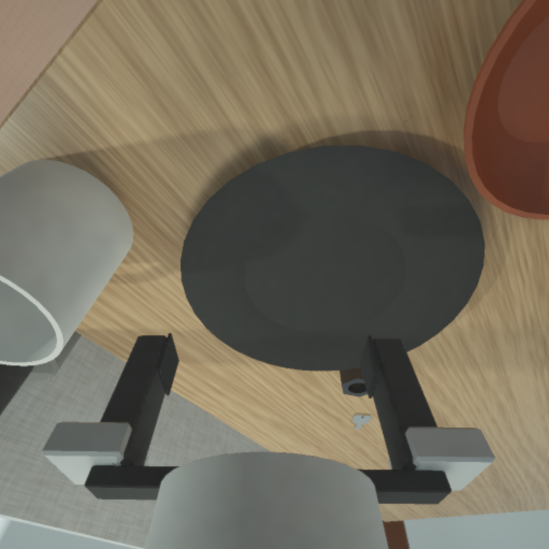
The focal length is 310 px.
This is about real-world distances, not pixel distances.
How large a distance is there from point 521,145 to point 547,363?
0.790 ft

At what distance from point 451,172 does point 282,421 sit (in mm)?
353

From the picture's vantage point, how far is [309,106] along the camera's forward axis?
0.161 meters

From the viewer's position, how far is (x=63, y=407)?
50.3cm

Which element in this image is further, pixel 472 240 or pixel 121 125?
pixel 472 240

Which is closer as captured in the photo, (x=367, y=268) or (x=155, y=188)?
(x=155, y=188)

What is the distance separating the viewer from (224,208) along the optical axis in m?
0.187

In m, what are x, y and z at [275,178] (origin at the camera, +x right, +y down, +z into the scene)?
(0.000, -0.054, 0.174)

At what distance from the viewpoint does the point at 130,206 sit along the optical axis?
0.670ft

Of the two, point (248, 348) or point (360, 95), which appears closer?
point (360, 95)

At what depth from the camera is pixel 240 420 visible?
41.0 centimetres

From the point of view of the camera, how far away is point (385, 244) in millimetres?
211

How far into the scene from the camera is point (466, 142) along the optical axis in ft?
0.443

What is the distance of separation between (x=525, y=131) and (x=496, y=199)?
44 mm

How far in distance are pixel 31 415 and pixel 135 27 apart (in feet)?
1.814

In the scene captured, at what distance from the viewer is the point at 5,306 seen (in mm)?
190

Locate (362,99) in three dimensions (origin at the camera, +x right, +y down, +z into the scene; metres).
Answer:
(0.045, -0.090, 0.158)
